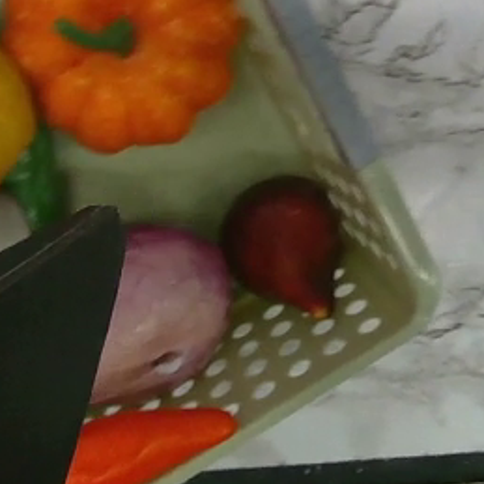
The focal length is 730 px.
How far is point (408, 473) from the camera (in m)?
0.374
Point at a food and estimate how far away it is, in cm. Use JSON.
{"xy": [124, 30], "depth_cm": 23.8}
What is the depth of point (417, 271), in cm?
25.5
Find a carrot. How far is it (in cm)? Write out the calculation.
Pixel: (128, 451)
Edge pixels: (111, 416), (148, 481)
Span in the image = sqrt((148 - 111)^2 + (481 - 416)^2) = 75 px
Real span: about 2.4 cm
Distance from the camera = focal length * real span / span in the image = 730 * 2.4 / 75 = 23.4 cm
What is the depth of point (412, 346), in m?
0.359
